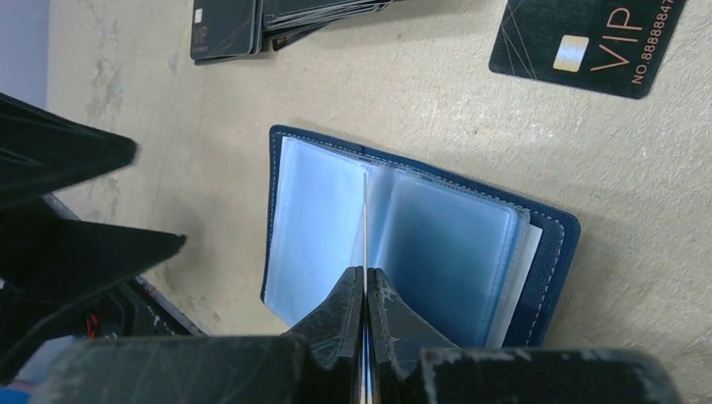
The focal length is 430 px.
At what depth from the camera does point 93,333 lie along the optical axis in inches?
16.14

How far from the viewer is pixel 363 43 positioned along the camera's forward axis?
19.6 cm

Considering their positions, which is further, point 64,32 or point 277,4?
point 64,32

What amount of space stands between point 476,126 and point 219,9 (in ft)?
0.616

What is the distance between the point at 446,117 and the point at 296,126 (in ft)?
0.300

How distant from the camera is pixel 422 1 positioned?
17.4 cm

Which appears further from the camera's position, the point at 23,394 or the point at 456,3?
the point at 23,394

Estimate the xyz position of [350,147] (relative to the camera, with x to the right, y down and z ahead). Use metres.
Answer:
(-0.003, -0.026, 0.201)

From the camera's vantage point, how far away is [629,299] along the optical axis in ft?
0.418

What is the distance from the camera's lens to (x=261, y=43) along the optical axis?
0.247m

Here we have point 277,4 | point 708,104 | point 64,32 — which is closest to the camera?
point 708,104

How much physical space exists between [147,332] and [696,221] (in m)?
0.375

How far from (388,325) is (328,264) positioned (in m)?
0.108

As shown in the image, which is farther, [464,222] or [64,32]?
[64,32]

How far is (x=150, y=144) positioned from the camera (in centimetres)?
35.3

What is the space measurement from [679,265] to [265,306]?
0.669ft

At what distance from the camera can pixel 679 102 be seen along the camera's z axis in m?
0.118

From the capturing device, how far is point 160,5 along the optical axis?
0.334m

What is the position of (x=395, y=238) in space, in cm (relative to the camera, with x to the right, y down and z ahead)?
(1.6, 1.5, 17.0)

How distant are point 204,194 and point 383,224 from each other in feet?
0.556

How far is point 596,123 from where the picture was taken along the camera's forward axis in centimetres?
13.2

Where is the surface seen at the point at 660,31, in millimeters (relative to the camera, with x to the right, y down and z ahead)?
(89, -50, 120)

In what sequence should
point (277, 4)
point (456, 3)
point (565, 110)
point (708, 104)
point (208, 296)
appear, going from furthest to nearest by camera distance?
point (208, 296) → point (277, 4) → point (456, 3) → point (565, 110) → point (708, 104)
